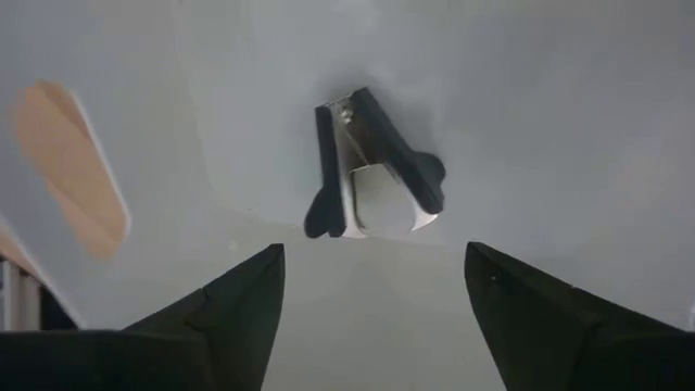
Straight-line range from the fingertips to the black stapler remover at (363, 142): 4.3 centimeters.
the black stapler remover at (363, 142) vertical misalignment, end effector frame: Up 2.9 centimeters.
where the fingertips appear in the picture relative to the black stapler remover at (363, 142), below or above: Below.
